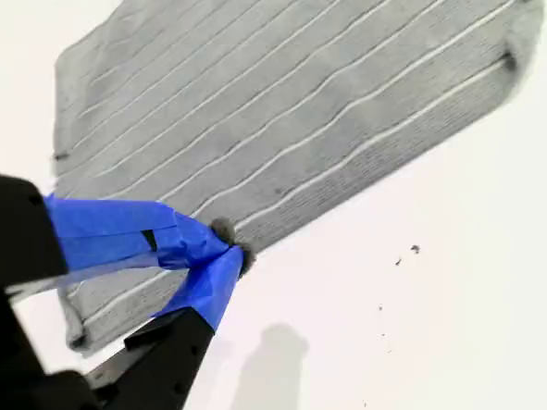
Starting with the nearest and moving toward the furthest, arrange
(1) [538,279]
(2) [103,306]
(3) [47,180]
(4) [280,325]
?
(1) [538,279] → (4) [280,325] → (2) [103,306] → (3) [47,180]

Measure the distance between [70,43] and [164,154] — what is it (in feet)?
0.69

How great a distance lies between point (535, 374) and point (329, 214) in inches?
3.79

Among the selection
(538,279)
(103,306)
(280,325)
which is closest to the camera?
(538,279)

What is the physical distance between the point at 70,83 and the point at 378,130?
279 millimetres

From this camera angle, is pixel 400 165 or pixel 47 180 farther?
pixel 47 180

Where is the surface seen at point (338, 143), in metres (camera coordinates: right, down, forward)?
(0.032, -0.030, 0.205)

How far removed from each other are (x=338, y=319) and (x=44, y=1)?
46.2cm

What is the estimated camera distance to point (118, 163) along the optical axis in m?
0.28

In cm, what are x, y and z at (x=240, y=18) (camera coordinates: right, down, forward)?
(-2.2, -12.5, 28.0)

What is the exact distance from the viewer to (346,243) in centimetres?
18.4

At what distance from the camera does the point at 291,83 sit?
0.773 ft

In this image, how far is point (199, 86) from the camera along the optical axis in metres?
0.27

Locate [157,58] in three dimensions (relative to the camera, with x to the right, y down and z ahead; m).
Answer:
(-0.085, -0.108, 0.309)

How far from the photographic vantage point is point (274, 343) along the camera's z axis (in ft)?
0.60

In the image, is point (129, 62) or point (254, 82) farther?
point (129, 62)

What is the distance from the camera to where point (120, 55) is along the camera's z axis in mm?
334

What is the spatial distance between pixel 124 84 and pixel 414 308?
0.856 ft

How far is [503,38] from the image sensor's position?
18.4 centimetres

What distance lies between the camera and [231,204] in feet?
0.72

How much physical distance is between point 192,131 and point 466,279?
17.2 cm

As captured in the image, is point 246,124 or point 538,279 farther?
point 246,124

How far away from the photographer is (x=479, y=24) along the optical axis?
7.52 inches
